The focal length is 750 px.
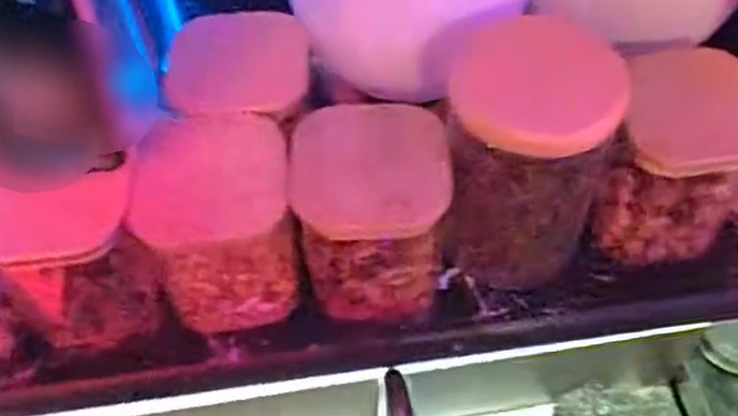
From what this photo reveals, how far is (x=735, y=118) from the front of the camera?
41.3cm

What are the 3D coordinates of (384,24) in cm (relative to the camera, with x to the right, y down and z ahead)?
(1.0, -11.6, 47.8)

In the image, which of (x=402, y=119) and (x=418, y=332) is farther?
(x=418, y=332)

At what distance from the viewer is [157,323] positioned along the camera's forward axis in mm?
447

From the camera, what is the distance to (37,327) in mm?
439

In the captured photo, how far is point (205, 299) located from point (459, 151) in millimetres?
170

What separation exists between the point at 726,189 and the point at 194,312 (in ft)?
1.057

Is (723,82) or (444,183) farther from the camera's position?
(723,82)

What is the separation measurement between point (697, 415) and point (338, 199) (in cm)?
45.9

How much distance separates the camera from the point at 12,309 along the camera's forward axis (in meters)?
0.432

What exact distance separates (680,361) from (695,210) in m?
0.283

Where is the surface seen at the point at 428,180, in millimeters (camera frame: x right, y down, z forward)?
(31, -14, 391)

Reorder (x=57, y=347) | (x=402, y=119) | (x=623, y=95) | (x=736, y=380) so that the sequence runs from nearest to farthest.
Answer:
(x=623, y=95), (x=402, y=119), (x=57, y=347), (x=736, y=380)

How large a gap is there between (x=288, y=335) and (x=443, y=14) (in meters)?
0.222

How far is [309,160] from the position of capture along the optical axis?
15.89 inches

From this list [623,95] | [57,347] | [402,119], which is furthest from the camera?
[57,347]

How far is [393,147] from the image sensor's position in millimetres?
402

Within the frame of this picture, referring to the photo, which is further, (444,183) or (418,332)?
(418,332)

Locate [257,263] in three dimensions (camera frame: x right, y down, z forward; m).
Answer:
(-0.065, 0.032, 0.442)

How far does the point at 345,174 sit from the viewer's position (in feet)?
1.307

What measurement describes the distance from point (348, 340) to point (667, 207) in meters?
0.209

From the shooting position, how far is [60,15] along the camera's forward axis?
33.9cm

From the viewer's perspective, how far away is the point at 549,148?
0.367 m
